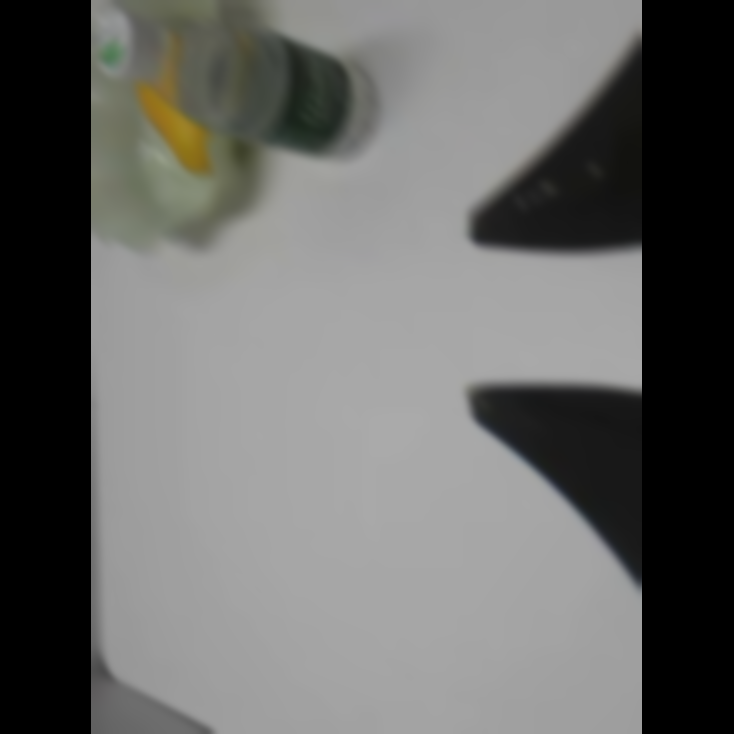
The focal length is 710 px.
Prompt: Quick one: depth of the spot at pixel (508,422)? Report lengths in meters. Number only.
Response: 0.102

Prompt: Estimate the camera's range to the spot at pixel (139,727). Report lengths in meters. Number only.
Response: 0.588

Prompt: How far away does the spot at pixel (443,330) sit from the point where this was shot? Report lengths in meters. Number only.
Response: 0.420

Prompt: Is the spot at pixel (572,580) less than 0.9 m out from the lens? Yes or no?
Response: Yes

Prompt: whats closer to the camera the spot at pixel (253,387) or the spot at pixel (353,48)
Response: spot at pixel (353,48)

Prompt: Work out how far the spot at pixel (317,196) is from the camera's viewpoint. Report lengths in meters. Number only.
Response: 0.484

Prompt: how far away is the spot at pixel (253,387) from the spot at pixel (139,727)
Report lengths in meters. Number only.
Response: 0.298

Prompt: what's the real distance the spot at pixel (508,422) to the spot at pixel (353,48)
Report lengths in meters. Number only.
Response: 0.416

